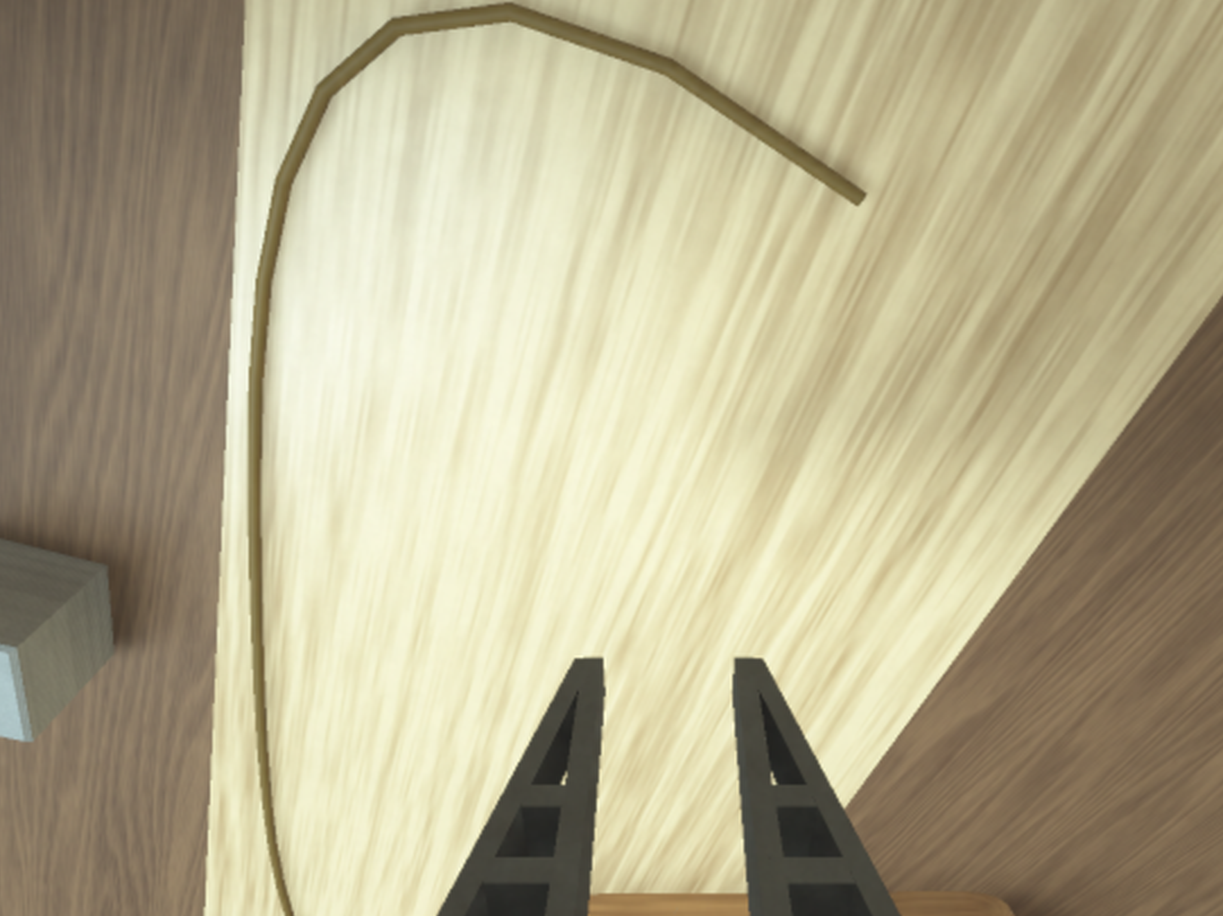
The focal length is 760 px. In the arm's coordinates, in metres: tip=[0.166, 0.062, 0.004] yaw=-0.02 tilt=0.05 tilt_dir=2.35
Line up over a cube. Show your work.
Cube: at (21, 634)
Going straight down, the gripper lands at: (678, 457)
Offset right in the picture: about -0.168 m
Offset up in the picture: about -0.039 m
Picture right, in the arm's axes = (cos(yaw), sin(yaw)) = (cos(-0.02), sin(-0.02)) = (1.000, -0.020)
Picture up, in the arm's axes = (-sin(yaw), cos(yaw)) = (0.020, 1.000)
Move = offset right * picture right + offset up * picture up = -0.168 * (1.000, -0.020) + (-0.039) * (0.020, 1.000) = (-0.169, -0.036) m
Target = tip + move = (0.166, 0.062) + (-0.169, -0.036) = (-0.003, 0.026) m
Distance to move = sqrt((-0.169)^2 + (-0.036)^2) = 0.173 m
Lined up to begin with (within 0.02 m)? 0.173 >= 0.02, so no
